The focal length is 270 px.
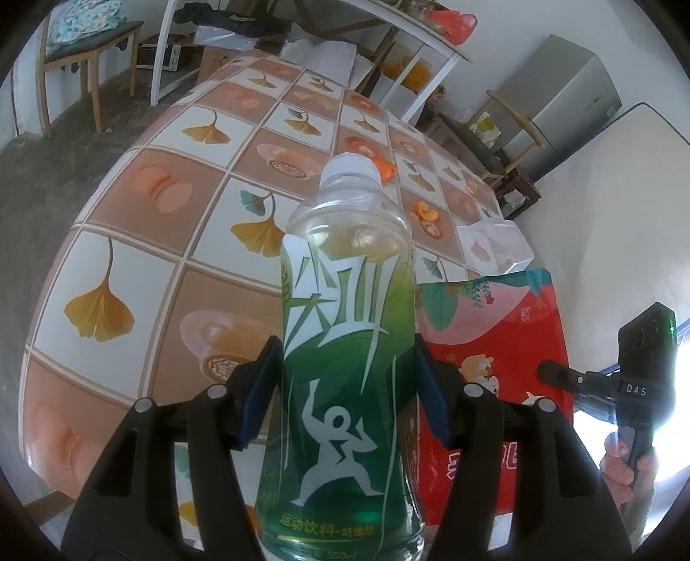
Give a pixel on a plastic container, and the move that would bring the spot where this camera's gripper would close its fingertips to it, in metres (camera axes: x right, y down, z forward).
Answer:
[491,248], offset (0.233, -0.078, 0.249)

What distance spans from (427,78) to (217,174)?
206.9 cm

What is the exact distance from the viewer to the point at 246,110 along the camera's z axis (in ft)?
0.882

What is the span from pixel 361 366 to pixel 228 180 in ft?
0.648

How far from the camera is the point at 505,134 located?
150.4cm

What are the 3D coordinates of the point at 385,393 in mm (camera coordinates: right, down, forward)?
(14, 41, 85)

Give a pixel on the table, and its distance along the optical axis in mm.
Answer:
[142,242], 141 mm

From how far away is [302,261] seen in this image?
0.105 m

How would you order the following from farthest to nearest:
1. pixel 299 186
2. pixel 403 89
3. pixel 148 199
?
1. pixel 403 89
2. pixel 299 186
3. pixel 148 199

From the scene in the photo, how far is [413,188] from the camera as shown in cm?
35.4

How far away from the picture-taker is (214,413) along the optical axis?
6.1 cm

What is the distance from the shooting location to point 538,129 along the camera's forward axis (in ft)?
4.326

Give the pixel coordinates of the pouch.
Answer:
(487, 345)

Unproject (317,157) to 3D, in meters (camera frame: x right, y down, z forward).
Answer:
(-0.034, -0.137, 0.285)

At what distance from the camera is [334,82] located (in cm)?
45.9

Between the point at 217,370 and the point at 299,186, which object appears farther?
the point at 299,186

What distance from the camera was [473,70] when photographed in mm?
1526

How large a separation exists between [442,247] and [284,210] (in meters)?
0.196

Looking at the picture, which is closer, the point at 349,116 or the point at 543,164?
the point at 349,116

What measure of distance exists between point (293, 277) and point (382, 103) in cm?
155.6

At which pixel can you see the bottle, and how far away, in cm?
[345, 345], 8.9 cm
